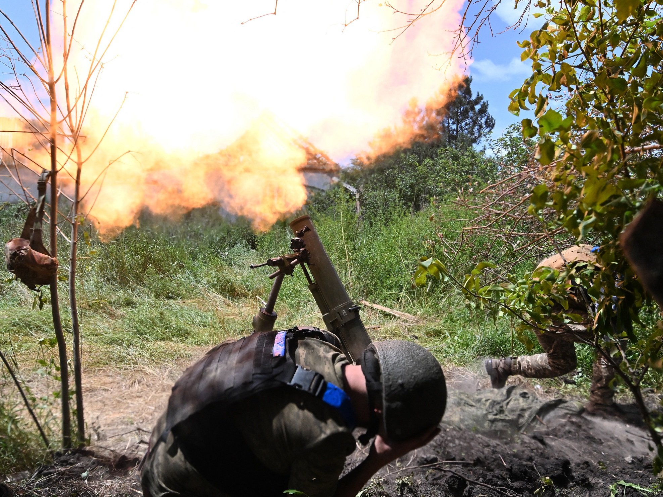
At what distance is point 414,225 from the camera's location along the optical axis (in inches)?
287

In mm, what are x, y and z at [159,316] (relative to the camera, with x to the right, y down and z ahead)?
(-2370, 938, 5809)

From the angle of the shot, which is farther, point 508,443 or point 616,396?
point 616,396

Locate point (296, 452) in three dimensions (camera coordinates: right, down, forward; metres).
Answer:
(-0.13, 0.77, 1.58)

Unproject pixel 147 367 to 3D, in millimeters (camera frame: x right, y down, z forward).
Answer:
(-1962, 1270, 4494)

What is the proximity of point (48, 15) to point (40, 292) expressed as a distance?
1568 mm

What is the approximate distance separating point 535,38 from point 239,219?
903 centimetres

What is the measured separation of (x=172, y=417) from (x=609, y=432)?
347 cm

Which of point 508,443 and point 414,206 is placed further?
point 414,206

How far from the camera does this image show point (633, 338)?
61.9 inches

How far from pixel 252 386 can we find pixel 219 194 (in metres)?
8.04

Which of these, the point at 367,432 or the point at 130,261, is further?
the point at 130,261

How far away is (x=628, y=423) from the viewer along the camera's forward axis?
3.53 m

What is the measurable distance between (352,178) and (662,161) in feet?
34.6

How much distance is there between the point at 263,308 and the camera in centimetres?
297

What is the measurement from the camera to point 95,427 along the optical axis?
10.6 ft

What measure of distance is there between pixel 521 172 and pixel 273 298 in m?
1.74

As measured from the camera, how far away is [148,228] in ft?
28.0

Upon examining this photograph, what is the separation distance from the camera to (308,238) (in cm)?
325

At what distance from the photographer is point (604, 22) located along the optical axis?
1.76 meters

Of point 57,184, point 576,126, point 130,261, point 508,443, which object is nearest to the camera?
point 576,126

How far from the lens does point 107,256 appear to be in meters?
7.24

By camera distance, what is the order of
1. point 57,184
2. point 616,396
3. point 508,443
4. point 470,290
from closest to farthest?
1. point 470,290
2. point 57,184
3. point 508,443
4. point 616,396
